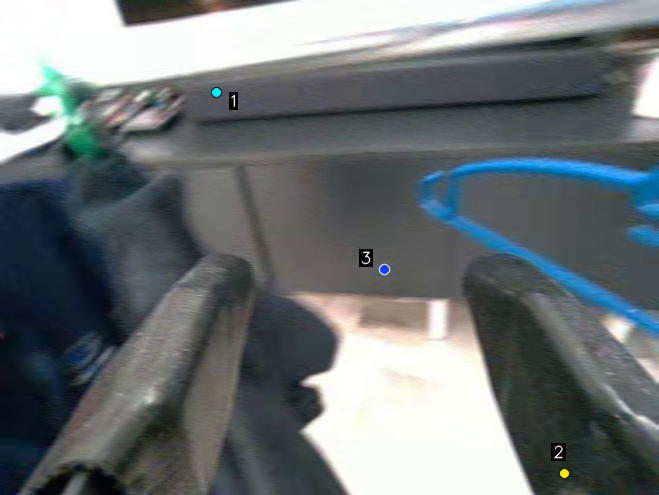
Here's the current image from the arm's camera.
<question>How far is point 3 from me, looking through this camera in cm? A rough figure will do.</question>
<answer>80 centimetres</answer>
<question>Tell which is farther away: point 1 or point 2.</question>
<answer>point 1</answer>
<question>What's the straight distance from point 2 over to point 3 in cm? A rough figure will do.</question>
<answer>74 centimetres</answer>
